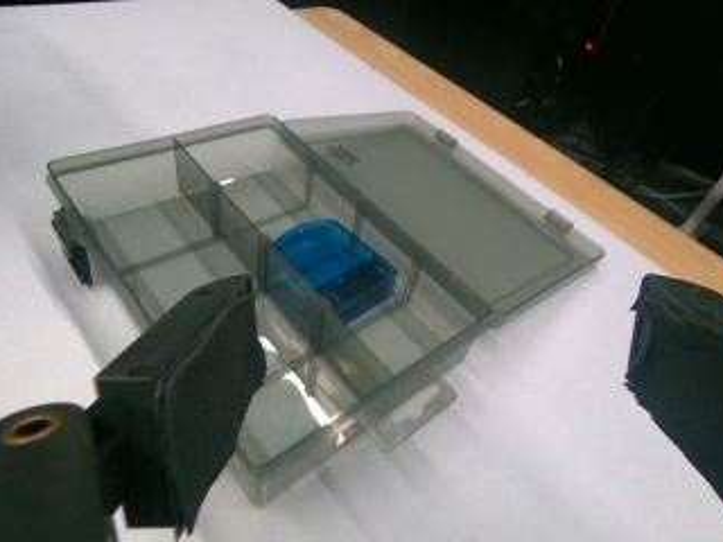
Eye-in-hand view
| depth at the point at <116, 75> | 0.40 metres |
| direct distance the point at <199, 231>–the point at <611, 175> | 1.60 metres |
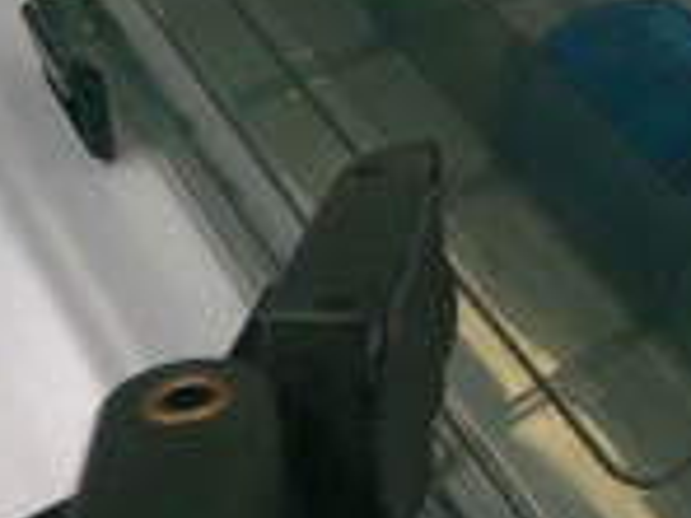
| depth at the point at <478, 49> | 0.21 metres |
| direct distance the point at <478, 49>–the point at <91, 35> | 0.08 metres |
